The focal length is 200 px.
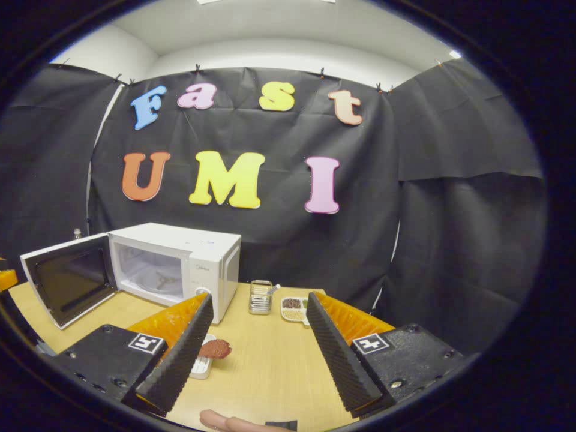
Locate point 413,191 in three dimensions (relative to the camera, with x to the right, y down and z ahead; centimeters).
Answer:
(61.5, -13.3, 78.3)

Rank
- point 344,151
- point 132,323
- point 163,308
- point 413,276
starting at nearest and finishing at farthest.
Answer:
point 132,323 < point 163,308 < point 413,276 < point 344,151

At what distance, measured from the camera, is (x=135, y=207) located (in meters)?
0.788

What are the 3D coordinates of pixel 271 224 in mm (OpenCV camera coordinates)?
(-76, 46, 884)

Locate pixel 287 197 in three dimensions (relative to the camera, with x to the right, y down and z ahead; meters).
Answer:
(0.000, -0.096, 0.885)

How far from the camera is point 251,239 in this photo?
0.882m

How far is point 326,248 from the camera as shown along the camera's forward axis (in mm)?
906

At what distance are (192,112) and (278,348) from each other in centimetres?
125.9

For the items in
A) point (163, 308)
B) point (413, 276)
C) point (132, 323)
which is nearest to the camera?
point (132, 323)

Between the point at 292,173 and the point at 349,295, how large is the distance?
0.768 m

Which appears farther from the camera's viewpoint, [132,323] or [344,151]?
[344,151]

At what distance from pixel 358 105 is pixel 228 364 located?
1388 mm

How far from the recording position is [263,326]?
1.645 feet

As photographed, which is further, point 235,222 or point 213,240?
point 235,222

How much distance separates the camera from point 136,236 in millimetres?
471

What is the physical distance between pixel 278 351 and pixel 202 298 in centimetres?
42.3

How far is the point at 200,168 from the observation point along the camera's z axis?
0.855 metres

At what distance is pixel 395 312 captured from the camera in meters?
0.722

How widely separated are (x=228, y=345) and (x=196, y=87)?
1.364 m

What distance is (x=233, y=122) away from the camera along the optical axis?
33.94 inches

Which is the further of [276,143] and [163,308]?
[276,143]

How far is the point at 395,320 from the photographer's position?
0.702 meters

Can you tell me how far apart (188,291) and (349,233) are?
2.470 feet
